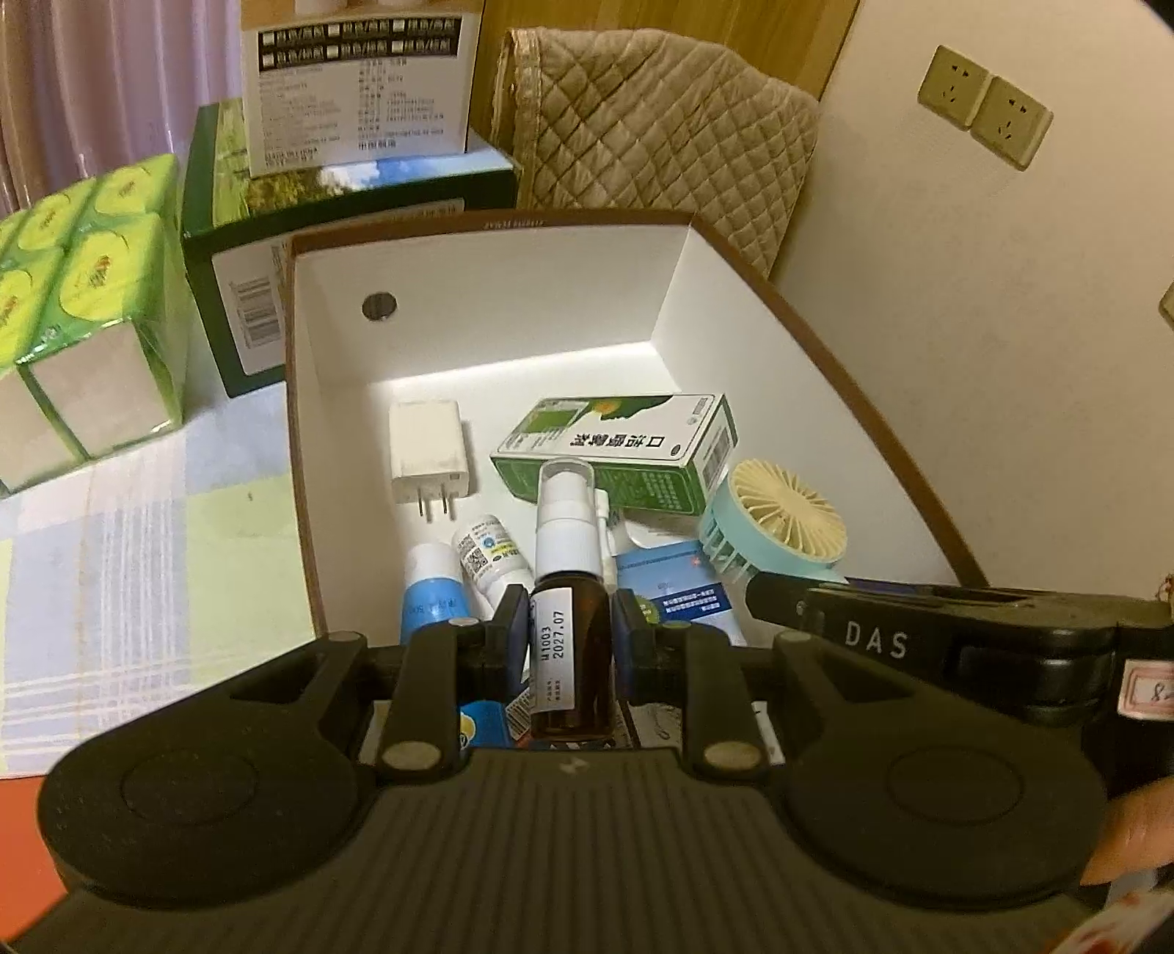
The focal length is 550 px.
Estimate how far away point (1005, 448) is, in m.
0.52
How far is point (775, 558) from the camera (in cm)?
19.4
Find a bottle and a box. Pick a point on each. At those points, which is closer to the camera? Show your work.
Bottle: pixel (569, 604), depth ≈ 14.1 cm
Box: pixel (356, 84), depth ≈ 22.7 cm
Compare the depths: 14.1 < 22.7
Closer: bottle
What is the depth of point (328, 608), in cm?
14.5
